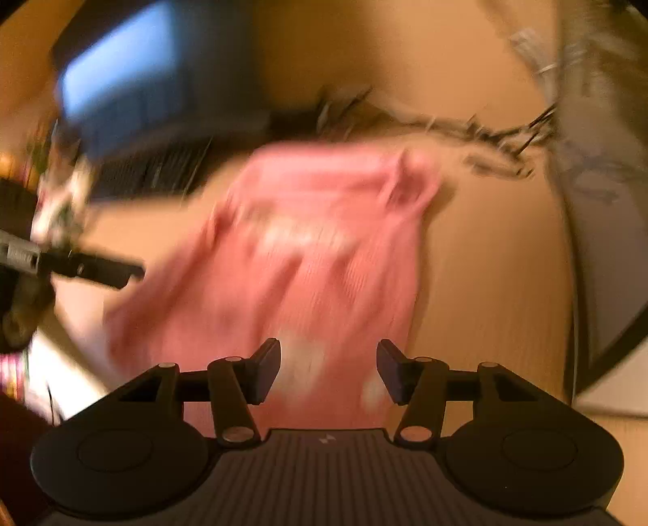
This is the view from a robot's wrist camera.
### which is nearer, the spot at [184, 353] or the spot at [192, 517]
spot at [192, 517]

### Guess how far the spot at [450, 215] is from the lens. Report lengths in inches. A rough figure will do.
12

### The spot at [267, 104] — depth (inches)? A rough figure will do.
13

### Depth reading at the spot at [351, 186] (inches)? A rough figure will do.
13

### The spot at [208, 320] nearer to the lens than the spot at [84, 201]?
Yes.

